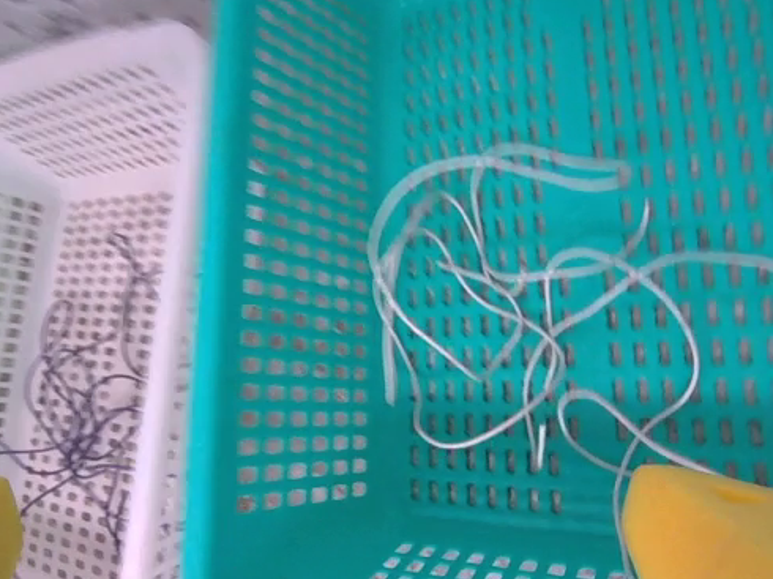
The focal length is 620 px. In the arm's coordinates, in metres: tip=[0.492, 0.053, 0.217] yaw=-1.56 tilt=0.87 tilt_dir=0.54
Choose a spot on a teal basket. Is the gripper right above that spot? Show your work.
Teal basket: at (404, 29)
Where the gripper would land: (561, 460)
Error right in the picture ≈ -0.054 m
Error up in the picture ≈ 0.228 m
Picture right, in the arm's axes = (cos(yaw), sin(yaw)) = (cos(-1.56), sin(-1.56)) = (0.011, -1.000)
Picture up, in the arm's axes = (-sin(yaw), cos(yaw)) = (1.000, 0.011)
Move = error right × picture right + error up × picture up = -0.054 × (0.011, -1.000) + 0.228 × (1.000, 0.011) = (0.227, 0.057) m
Goal = tip + move = (0.492, 0.053) + (0.227, 0.057) = (0.719, 0.110) m
Length of the move = √(0.227² + 0.057²) = 0.234 m
Lined up (within 0.02 m)? 0.234 ≥ 0.02, so no
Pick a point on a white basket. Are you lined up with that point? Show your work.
White basket: at (62, 149)
Where the gripper would land: (561, 460)
Error right in the picture ≈ -0.286 m
Error up in the picture ≈ 0.202 m
Picture right, in the arm's axes = (cos(yaw), sin(yaw)) = (cos(-1.56), sin(-1.56)) = (0.011, -1.000)
Picture up, in the arm's axes = (-sin(yaw), cos(yaw)) = (1.000, 0.011)
Move = error right × picture right + error up × picture up = -0.286 × (0.011, -1.000) + 0.202 × (1.000, 0.011) = (0.199, 0.288) m
Goal = tip + move = (0.492, 0.053) + (0.199, 0.288) = (0.691, 0.341) m
Length of the move = √(0.199² + 0.288²) = 0.350 m
Lined up (within 0.02 m)? 0.350 ≥ 0.02, so no
